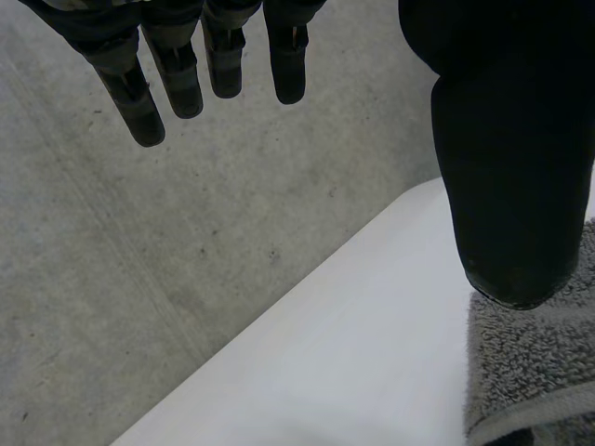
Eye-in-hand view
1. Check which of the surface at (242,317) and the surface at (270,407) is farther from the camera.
The surface at (242,317).
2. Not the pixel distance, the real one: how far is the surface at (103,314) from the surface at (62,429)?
14.9 cm.
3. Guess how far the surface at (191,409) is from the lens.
46.1 cm.
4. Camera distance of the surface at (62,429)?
47.0 cm.
